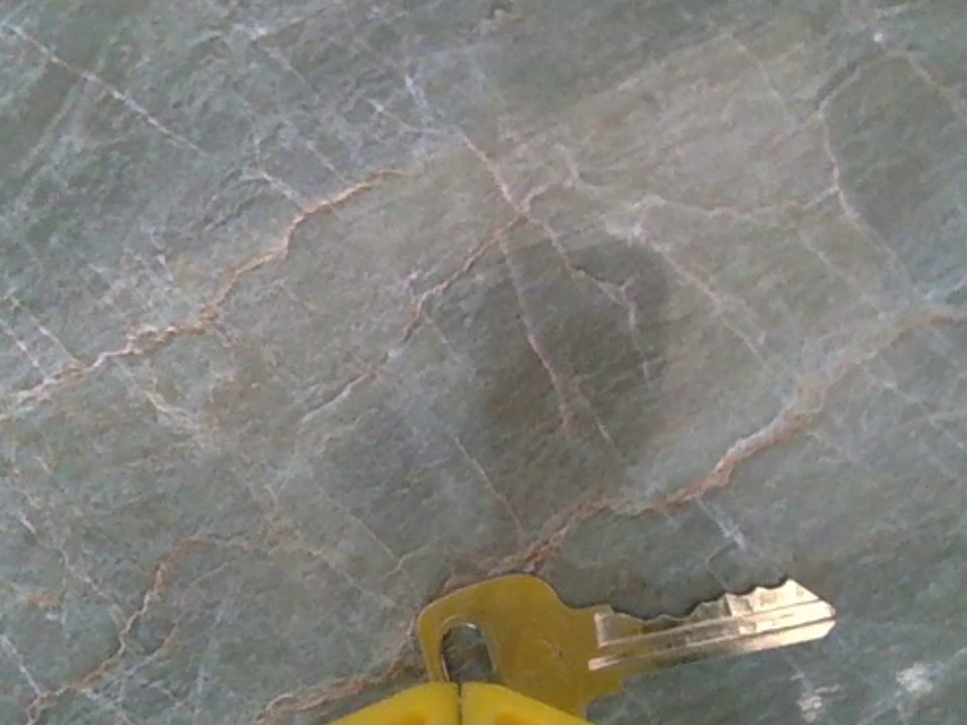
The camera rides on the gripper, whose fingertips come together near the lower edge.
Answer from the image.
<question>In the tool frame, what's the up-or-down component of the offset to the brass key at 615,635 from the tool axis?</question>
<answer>0.4 centimetres up</answer>
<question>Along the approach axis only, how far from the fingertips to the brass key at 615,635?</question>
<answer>1.0 centimetres</answer>
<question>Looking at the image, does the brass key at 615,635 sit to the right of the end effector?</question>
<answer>yes</answer>
